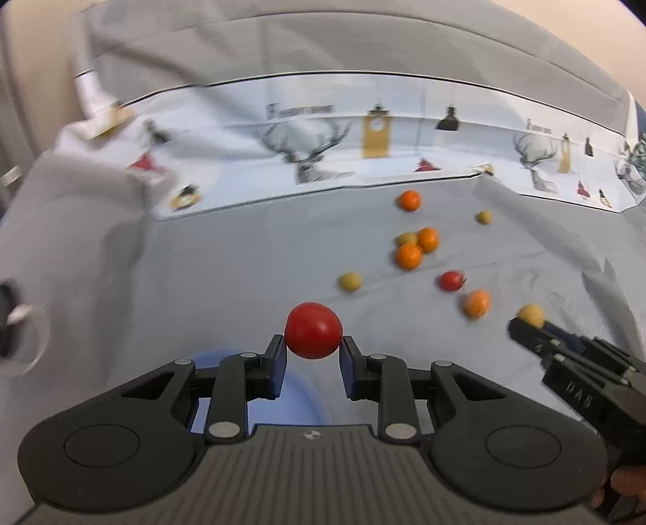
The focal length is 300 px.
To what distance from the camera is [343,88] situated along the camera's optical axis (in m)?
0.496

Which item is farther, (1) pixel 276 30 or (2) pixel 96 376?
(1) pixel 276 30

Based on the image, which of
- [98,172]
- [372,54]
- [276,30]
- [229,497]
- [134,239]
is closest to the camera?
[229,497]

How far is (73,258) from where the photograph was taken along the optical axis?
0.255m

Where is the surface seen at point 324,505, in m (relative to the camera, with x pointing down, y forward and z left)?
(0.040, 0.040, -0.002)

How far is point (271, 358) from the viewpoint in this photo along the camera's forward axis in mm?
107

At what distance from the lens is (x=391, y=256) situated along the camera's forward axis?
0.446 m

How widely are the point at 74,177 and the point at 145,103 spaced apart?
23.5 centimetres

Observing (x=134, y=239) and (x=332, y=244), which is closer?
(x=134, y=239)

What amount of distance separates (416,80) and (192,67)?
428mm

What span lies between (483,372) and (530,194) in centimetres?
52.7

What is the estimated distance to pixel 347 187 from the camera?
0.529m

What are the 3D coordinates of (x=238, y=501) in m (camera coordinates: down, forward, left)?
(0.039, 0.039, 0.013)

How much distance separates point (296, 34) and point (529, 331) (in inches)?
21.94

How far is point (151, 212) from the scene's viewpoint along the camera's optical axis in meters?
0.441

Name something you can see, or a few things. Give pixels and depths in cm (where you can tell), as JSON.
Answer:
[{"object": "blurred blue plate", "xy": [299, 400], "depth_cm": 28.9}, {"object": "red tomato", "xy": [313, 330], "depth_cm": 14.2}, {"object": "yellow fruit", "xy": [531, 315]}, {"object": "grey cloth", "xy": [242, 267], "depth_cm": 41.7}]

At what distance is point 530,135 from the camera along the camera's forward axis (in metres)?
0.569

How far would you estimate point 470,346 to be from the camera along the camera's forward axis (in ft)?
1.163
